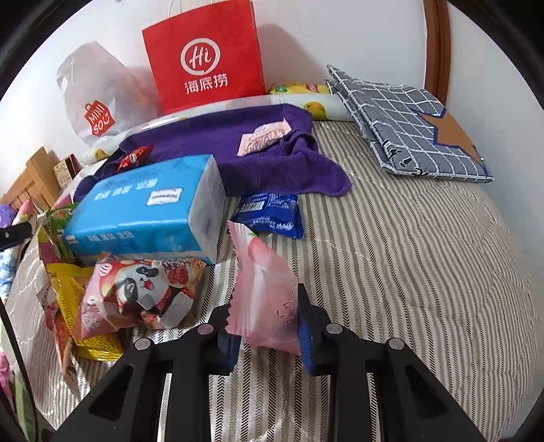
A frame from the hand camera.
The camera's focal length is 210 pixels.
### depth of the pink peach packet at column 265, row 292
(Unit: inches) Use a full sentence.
The pink peach packet at column 265, row 292 lies at roughly 3.5 inches from the camera.

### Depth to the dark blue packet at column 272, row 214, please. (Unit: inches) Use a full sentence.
The camera is separated from the dark blue packet at column 272, row 214 by 6.6 inches.

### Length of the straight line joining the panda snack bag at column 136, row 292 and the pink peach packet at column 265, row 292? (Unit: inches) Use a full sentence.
A string stretched from the panda snack bag at column 136, row 292 to the pink peach packet at column 265, row 292 would measure 2.8 inches.

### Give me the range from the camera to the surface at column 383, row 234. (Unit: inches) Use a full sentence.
Judging by eye, the surface at column 383, row 234 is 6.5 inches from the camera.

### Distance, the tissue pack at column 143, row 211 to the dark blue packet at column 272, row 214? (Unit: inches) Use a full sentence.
The distance separating the tissue pack at column 143, row 211 and the dark blue packet at column 272, row 214 is roughly 3.9 inches.

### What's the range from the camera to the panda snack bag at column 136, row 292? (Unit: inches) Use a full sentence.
The range from the camera to the panda snack bag at column 136, row 292 is 3.8 inches.

